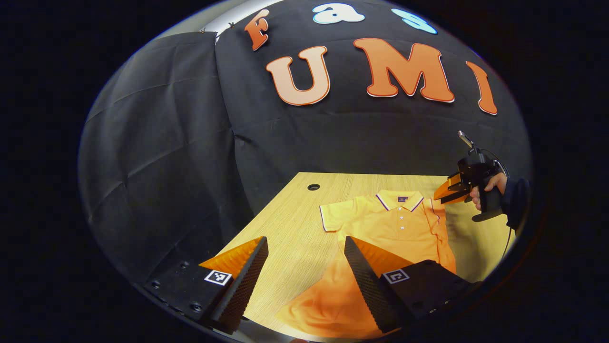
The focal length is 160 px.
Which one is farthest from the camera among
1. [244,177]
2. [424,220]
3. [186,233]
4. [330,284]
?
[244,177]

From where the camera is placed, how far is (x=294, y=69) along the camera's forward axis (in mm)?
527

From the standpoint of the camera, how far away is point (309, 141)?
70.3 centimetres

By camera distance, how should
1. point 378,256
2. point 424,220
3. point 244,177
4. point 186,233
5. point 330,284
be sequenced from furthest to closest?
point 244,177 → point 186,233 → point 424,220 → point 330,284 → point 378,256

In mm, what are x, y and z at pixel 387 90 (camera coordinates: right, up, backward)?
(312, 358, -421)

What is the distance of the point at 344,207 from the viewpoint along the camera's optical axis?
50.4 cm

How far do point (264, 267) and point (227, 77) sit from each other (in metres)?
1.06

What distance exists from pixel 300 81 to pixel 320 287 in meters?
0.81

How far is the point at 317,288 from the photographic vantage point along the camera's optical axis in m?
0.25

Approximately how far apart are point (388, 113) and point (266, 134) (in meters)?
0.60

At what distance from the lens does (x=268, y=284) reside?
27.4 cm

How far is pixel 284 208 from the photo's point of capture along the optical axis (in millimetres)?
565

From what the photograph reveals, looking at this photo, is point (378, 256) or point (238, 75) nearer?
point (378, 256)

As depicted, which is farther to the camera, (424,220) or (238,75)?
(238,75)

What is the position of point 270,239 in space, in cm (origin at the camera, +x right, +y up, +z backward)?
(-10.3, -22.7, -42.3)

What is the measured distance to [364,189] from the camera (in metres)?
0.58

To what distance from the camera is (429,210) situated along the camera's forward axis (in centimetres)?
35.0

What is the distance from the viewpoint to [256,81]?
62.1cm

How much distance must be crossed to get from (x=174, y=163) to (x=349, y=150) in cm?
81.7

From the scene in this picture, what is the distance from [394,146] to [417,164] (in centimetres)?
14.7

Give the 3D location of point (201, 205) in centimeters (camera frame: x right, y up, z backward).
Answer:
(-52.7, -17.9, -63.9)

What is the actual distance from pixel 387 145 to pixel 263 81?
67.6 cm

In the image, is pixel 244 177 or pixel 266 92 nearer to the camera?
pixel 266 92
